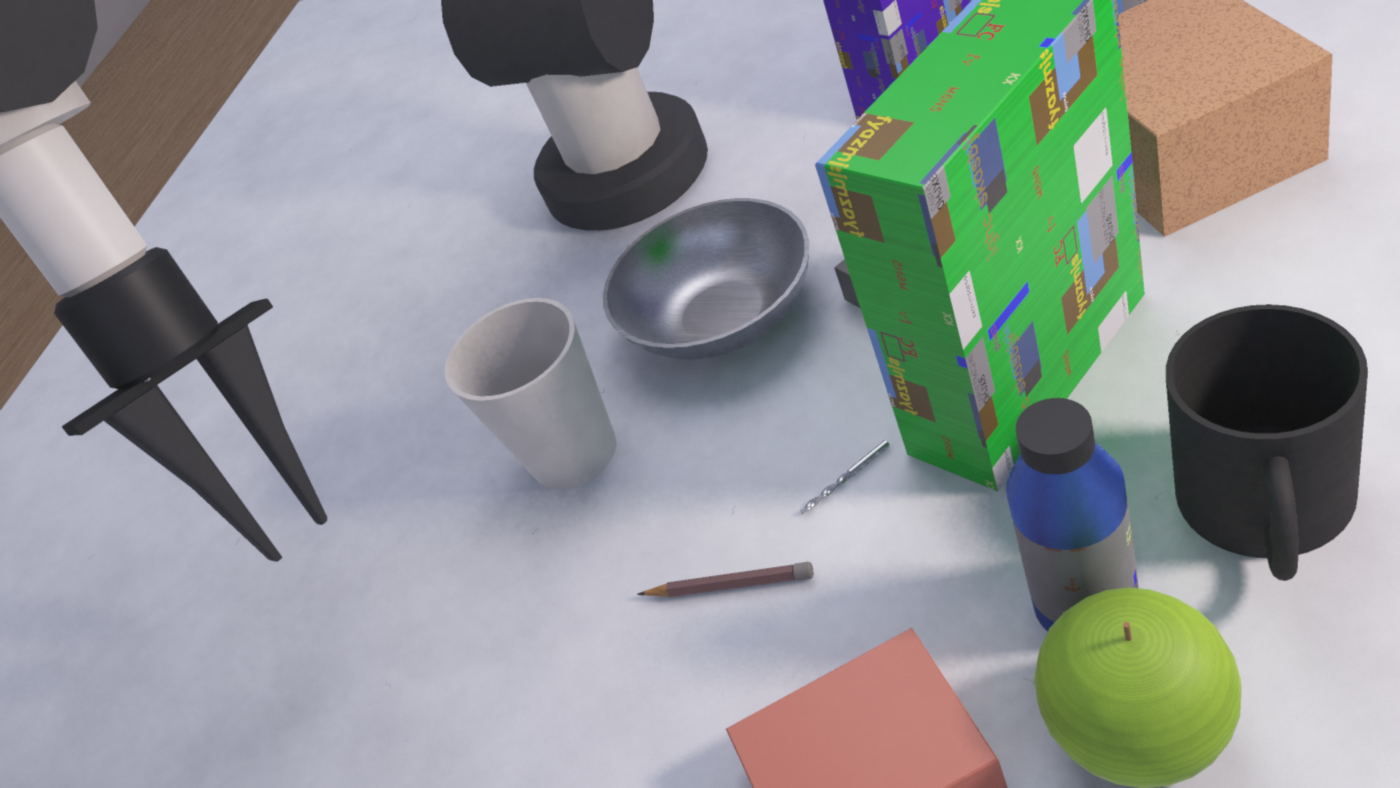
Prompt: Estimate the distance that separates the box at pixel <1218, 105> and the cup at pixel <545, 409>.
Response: Around 16.1 inches

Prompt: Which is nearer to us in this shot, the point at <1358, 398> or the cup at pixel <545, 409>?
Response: The point at <1358, 398>

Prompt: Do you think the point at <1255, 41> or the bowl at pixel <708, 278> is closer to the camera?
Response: The point at <1255, 41>

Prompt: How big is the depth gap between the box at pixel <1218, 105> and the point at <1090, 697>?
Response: Around 7.8 inches

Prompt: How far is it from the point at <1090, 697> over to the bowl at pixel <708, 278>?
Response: Around 17.0 inches

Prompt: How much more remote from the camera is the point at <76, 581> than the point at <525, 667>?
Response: Around 6.9 inches

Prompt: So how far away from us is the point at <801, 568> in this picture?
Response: Around 24.8 inches

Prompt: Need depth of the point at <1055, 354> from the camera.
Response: Around 24.9 inches

